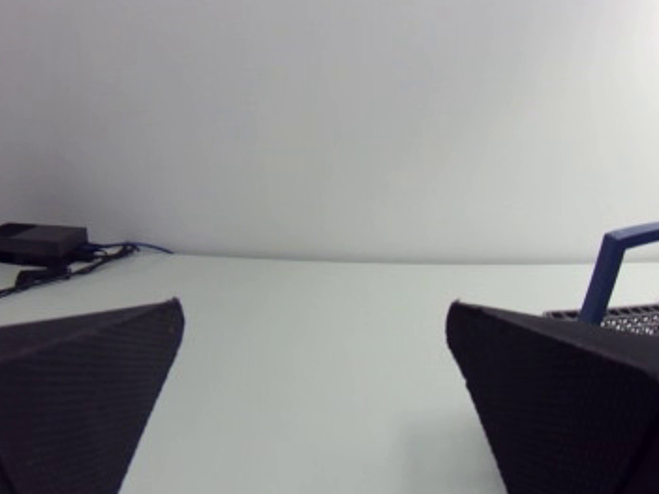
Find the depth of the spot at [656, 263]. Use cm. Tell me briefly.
Roughly 77.8 centimeters.

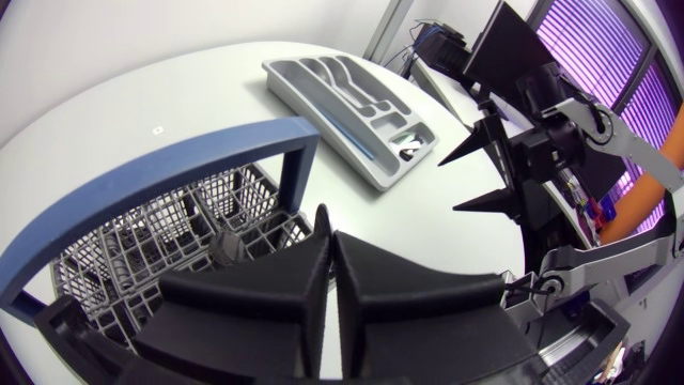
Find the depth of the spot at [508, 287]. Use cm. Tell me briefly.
Roughly 31.2 centimeters.

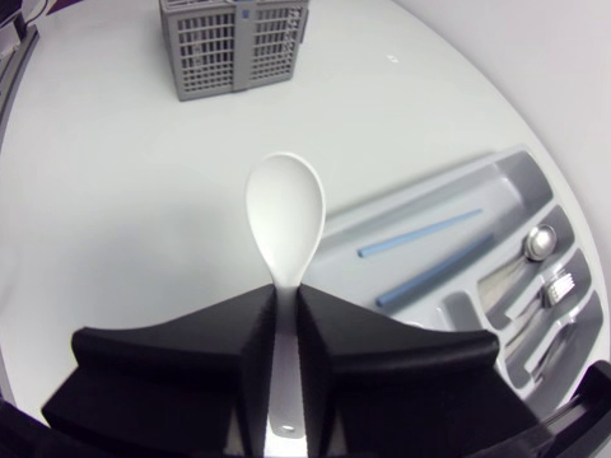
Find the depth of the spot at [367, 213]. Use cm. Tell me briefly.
Roughly 21.9 centimeters.

